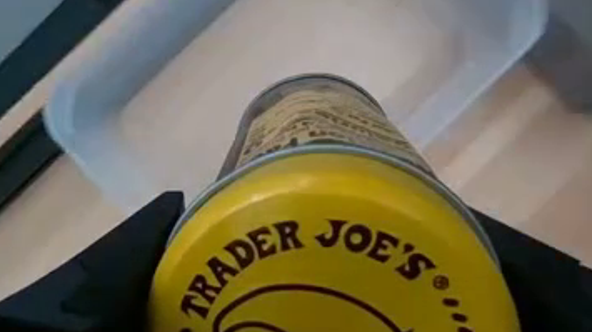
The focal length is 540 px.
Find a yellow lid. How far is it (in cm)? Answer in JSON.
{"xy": [185, 304], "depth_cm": 6.8}
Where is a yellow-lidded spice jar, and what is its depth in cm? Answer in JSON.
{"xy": [327, 247], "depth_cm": 6.4}
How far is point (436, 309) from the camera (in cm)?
6.4
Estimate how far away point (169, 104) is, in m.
0.29
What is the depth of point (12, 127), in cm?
27.9
